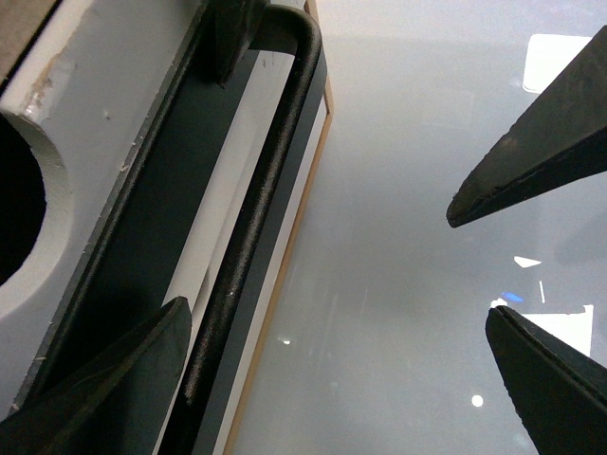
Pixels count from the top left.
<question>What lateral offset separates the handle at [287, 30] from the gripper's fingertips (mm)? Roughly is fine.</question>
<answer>With respect to the gripper tips, the lateral displacement of the handle at [287, 30] is 14 mm left.</answer>
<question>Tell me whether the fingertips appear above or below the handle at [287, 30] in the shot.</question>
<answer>The fingertips appear below the handle at [287, 30] in the shot.</answer>
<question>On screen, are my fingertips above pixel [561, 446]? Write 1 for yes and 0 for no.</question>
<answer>1.</answer>
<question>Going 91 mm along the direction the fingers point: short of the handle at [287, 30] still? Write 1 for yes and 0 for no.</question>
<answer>0</answer>
